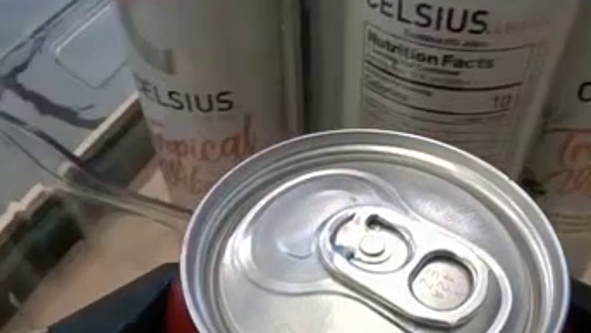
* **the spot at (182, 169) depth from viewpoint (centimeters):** 19.7
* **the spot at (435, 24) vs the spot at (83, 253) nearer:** spot at (435, 24)
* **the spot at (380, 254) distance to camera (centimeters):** 8.1
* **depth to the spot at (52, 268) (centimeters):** 25.8
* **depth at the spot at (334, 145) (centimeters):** 10.0
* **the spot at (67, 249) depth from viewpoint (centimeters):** 26.5
